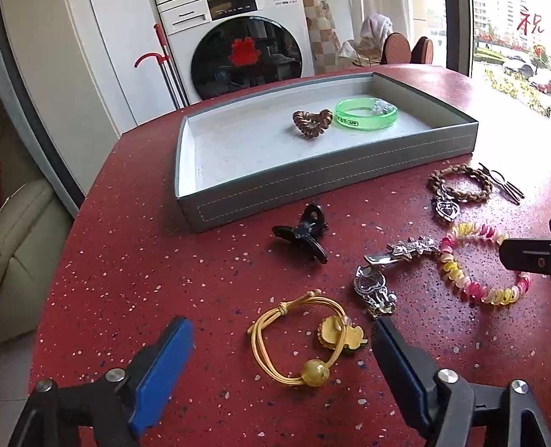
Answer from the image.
The depth of the grey tray at pixel (323, 183) is 21 cm.
In this image, the depth of the star barrette at pixel (405, 251) is roughly 15 cm.
Between the silver heart clip at pixel (374, 294) and the red worktop at pixel (234, 445), the one closer to the camera is the red worktop.
